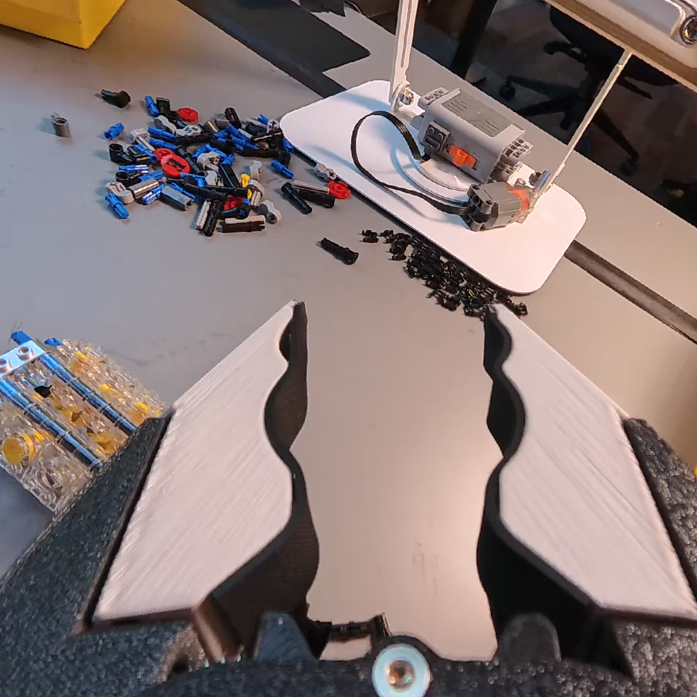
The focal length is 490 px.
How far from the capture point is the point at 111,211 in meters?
0.29

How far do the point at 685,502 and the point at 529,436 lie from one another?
0.085ft

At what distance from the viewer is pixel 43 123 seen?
1.033 ft

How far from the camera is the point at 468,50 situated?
1858 mm

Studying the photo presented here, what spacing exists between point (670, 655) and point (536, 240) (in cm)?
34.7

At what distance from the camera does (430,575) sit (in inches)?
7.97

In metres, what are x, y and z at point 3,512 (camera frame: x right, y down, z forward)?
(-0.119, 0.059, 0.187)

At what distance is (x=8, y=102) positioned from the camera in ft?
1.04

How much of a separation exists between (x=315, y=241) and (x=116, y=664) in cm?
27.1

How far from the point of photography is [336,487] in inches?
8.57

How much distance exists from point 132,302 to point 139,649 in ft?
0.71

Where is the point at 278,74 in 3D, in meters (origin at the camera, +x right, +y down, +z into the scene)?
(-0.052, -0.223, 0.417)

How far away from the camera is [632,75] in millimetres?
1548

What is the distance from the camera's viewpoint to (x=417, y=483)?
227 millimetres

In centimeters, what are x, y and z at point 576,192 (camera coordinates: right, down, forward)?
(21.1, -14.1, 42.9)

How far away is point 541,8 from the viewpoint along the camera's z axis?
9.978ft
